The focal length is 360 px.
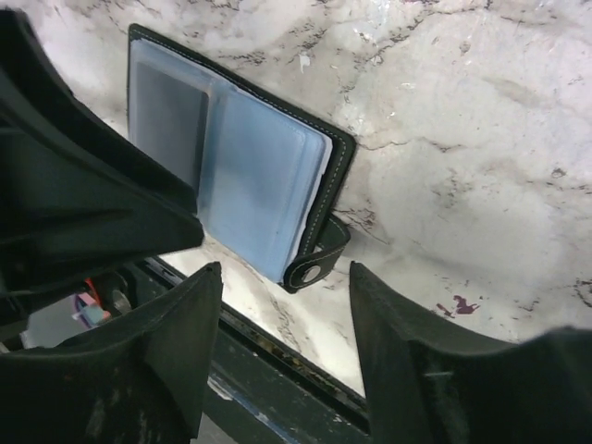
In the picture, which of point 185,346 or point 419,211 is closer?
point 185,346

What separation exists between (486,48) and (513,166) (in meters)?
0.04

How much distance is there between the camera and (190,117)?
0.653ft

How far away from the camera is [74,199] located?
144 millimetres

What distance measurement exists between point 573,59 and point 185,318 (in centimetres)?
14.1

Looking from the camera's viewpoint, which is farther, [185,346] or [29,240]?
[29,240]

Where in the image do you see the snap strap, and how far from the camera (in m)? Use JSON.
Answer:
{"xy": [319, 264], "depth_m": 0.167}

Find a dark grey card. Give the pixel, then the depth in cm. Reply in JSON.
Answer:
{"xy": [166, 109], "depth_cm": 20.6}

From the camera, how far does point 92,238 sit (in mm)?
153

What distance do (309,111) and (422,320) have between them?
0.12 metres

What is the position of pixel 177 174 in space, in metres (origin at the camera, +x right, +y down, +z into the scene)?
(-0.074, -0.031, 0.220)

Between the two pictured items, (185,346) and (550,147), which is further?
(550,147)

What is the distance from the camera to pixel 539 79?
11.8 cm

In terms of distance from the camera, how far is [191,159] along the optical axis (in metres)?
0.21

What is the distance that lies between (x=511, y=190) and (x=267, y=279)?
148 mm

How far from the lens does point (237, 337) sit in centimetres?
28.6

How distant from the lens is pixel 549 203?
12.9 cm

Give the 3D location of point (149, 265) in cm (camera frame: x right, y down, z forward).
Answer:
(-13.6, 3.7, 32.8)

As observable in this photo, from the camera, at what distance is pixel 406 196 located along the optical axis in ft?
0.52
